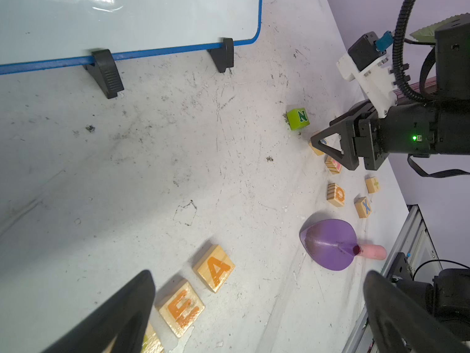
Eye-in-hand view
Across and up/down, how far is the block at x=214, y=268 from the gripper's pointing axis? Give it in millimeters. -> 47 mm left, then 89 mm down
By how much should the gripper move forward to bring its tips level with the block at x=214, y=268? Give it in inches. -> 3 in
